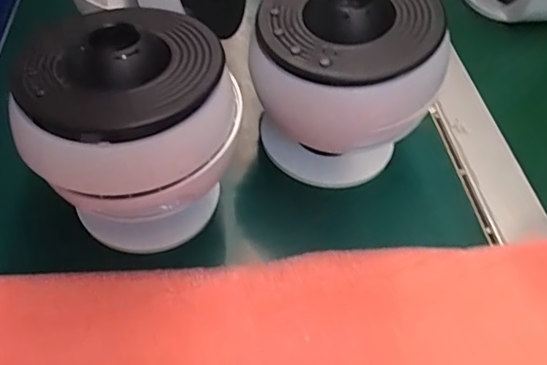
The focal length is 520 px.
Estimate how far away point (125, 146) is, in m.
0.229
